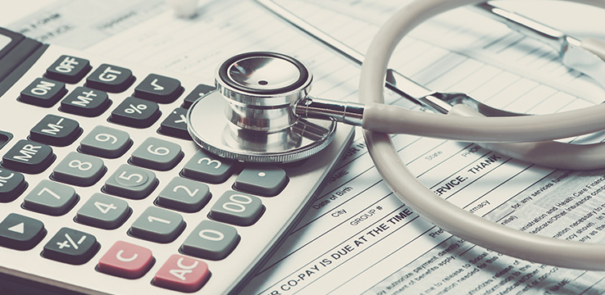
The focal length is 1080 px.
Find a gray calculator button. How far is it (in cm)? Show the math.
Pixel: (211, 241)
Edges: (181, 246), (238, 235)
Size in pixels = √((238 − 181)² + (246 − 235)²) = 58 px
Actual size ≈ 1.6 cm
Depth = focal length × actual size ÷ size in pixels = 1080 × 1.6 ÷ 58 = 29.8 cm
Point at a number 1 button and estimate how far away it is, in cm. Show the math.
Pixel: (157, 225)
Edges: (130, 227), (184, 224)
Size in pixels = √((184 − 130)² + (227 − 224)²) = 54 px
Actual size ≈ 1.5 cm
Depth = focal length × actual size ÷ size in pixels = 1080 × 1.5 ÷ 54 = 30.0 cm
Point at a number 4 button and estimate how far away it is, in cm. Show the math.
Pixel: (103, 211)
Edges: (76, 214), (130, 211)
Size in pixels = √((130 − 76)² + (214 − 211)²) = 54 px
Actual size ≈ 1.5 cm
Depth = focal length × actual size ÷ size in pixels = 1080 × 1.5 ÷ 54 = 30.0 cm
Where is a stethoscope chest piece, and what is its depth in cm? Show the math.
Pixel: (257, 111)
Edges: (192, 106), (334, 122)
Size in pixels = √((334 − 192)² + (122 − 106)²) = 143 px
Actual size ≈ 4.4 cm
Depth = focal length × actual size ÷ size in pixels = 1080 × 4.4 ÷ 143 = 33.2 cm
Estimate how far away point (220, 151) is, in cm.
32.5
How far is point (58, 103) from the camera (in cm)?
35.0
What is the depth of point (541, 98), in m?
0.381
